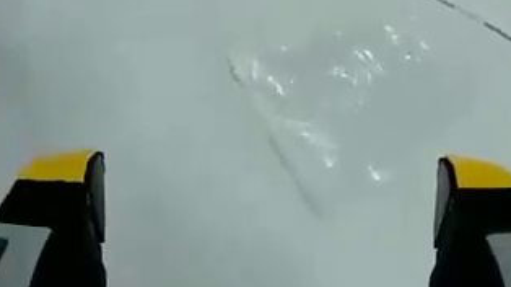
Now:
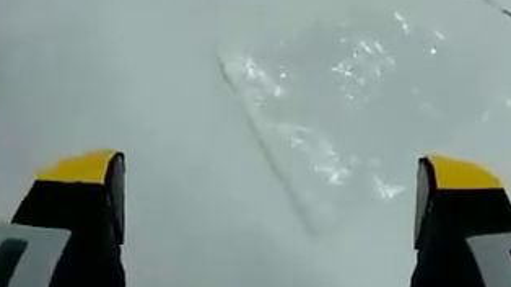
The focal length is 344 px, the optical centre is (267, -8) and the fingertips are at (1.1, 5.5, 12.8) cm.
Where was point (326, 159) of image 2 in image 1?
[330, 151]
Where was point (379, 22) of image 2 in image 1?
[371, 32]
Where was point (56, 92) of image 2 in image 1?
[72, 90]
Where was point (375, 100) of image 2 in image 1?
[370, 101]
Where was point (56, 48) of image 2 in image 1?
[72, 49]
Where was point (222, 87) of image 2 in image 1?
[231, 86]
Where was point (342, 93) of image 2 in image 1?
[338, 94]
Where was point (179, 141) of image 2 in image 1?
[192, 133]
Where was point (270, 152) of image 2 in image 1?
[279, 144]
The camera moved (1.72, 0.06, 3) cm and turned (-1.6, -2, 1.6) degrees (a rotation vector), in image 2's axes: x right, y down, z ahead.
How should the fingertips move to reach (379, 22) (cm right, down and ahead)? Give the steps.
Same point in image 1: (371, 32)
Lens distortion: small
Corrected for the turn = (371, 32) rotated by (1.6, 2, -1.6) degrees = (385, 20)
Shift in x = 385 - 379 = 6 px, too small to triangulate
Depth by eye ≈ 34.8 cm
Right of the camera ≈ 11.9 cm
Down from the camera ≈ 3.2 cm
From the fingertips = (right, down, depth) - fingertips = (11.9, 3.2, 34.8) - (1.1, 5.5, 12.8) = (10.8, -2.3, 22.0) cm
Is that point where the fingertips would close? no
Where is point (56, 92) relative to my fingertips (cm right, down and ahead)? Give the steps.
Same point in image 1: (72, 90)
Lens distortion: too large to triangulate
Depth by eye ≈ 22.8 cm
Right of the camera ≈ -16.8 cm
Down from the camera ≈ 8.0 cm
From the fingertips = (right, down, depth) - fingertips = (-16.8, 8.0, 22.8) - (1.1, 5.5, 12.8) = (-17.9, 2.5, 10.0) cm
Is that point where the fingertips would close? no
